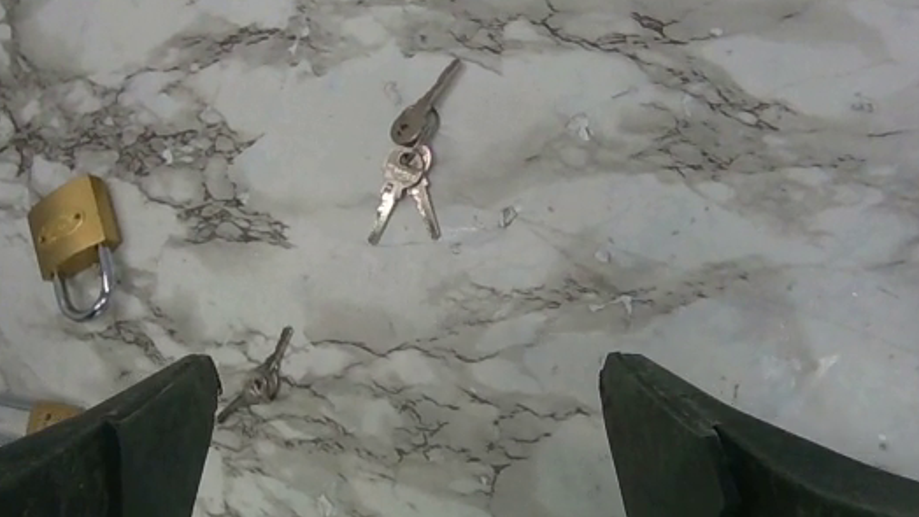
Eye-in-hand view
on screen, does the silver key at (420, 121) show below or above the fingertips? The silver key at (420, 121) appears above the fingertips in the image.
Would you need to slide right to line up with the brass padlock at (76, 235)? No.
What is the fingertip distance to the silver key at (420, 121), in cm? About 17.1 cm from the silver key at (420, 121).
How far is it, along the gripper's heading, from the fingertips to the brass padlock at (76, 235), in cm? Close to 16.1 cm.
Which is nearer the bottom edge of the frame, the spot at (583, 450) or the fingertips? The spot at (583, 450) is closer to the bottom edge than the fingertips.
